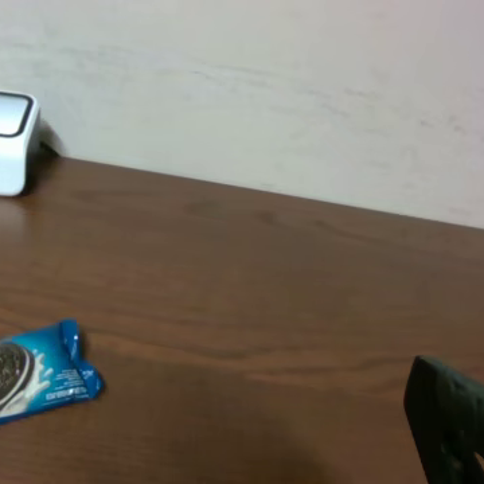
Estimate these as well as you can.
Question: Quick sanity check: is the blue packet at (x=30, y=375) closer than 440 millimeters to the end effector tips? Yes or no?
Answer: Yes

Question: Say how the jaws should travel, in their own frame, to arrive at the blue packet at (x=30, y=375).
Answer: Left: 89 millimeters, down: 108 millimeters and forward: 127 millimeters

